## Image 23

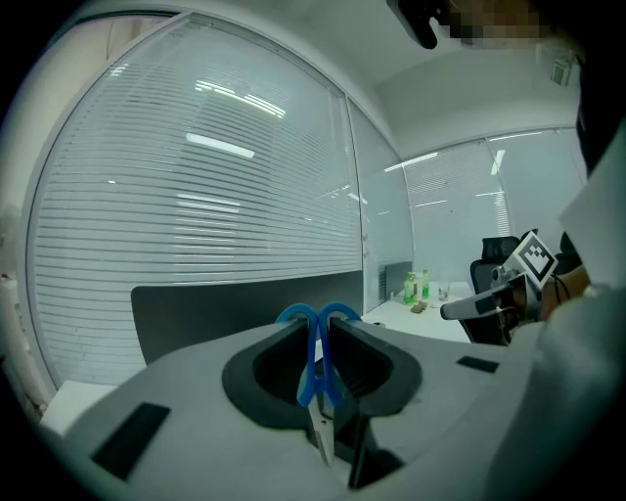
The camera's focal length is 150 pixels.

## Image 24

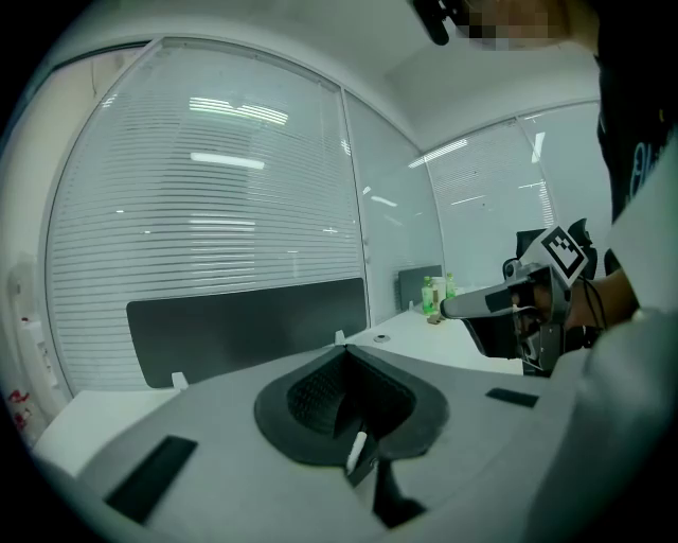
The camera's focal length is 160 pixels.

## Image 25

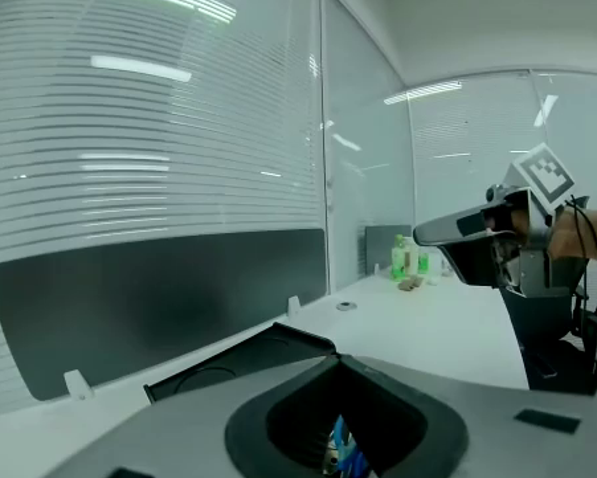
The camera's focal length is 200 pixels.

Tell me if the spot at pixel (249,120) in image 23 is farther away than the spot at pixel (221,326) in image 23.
Yes.
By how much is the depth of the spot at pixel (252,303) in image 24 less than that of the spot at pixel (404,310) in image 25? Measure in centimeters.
10.5 cm.
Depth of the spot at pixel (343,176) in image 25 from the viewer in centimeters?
80.7 cm.
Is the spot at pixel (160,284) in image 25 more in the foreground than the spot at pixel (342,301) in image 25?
Yes.
